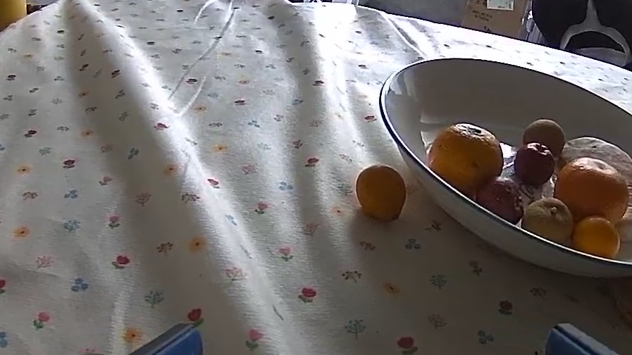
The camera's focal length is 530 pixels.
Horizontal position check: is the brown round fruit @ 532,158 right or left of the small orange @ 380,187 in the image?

right

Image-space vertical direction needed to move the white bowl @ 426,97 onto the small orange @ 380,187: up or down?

down

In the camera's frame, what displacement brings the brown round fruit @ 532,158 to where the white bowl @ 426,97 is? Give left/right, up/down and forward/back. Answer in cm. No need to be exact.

left: 6, then up: 4, then forward: 3

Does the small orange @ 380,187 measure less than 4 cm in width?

Yes.

